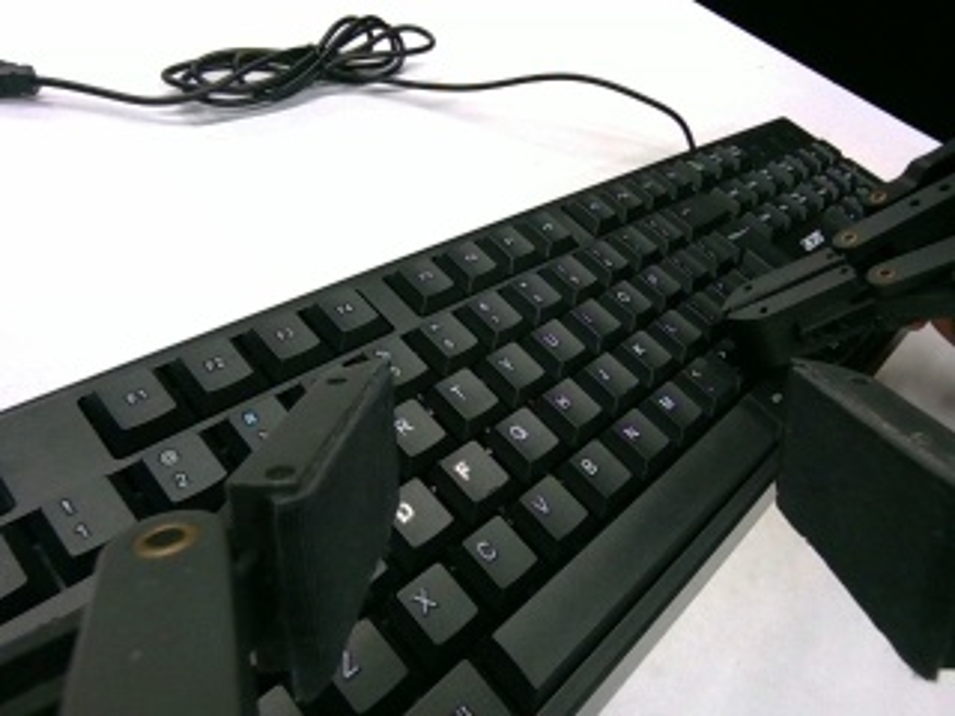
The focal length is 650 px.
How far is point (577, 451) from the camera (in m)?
0.17
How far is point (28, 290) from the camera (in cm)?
18.4
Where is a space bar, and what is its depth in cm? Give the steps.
Location: (538, 642)
Edges: (607, 528), (656, 577)
Size in pixels = sqrt((656 - 607)**2 + (577 - 528)**2) = 69 px
True size ~ 1.6 cm
Distance = focal length * true size / size in pixels = 650 * 1.6 / 69 = 15.1 cm
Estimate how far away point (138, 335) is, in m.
0.18
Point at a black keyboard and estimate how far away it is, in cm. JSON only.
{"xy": [586, 440], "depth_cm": 18.2}
